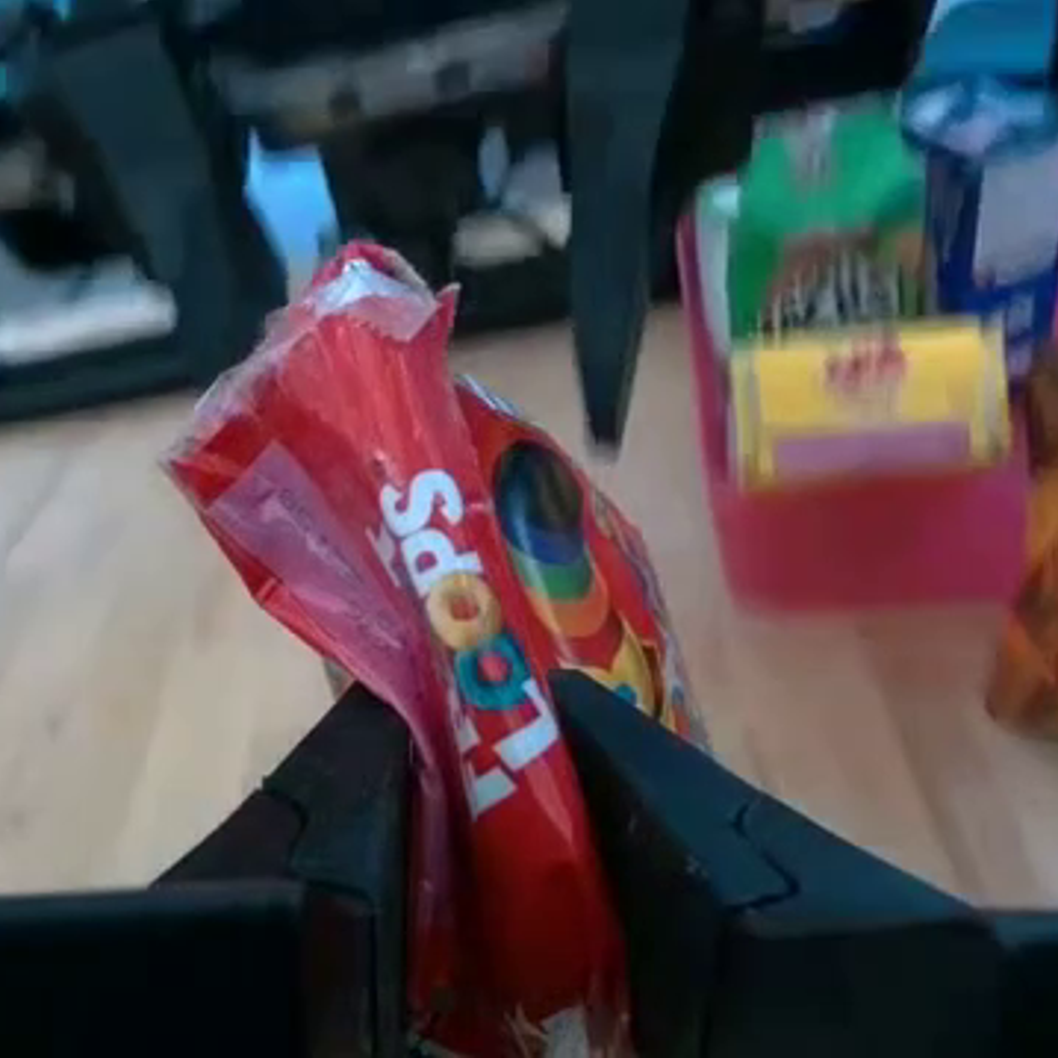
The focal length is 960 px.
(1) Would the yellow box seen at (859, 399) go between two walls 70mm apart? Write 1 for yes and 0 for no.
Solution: 1
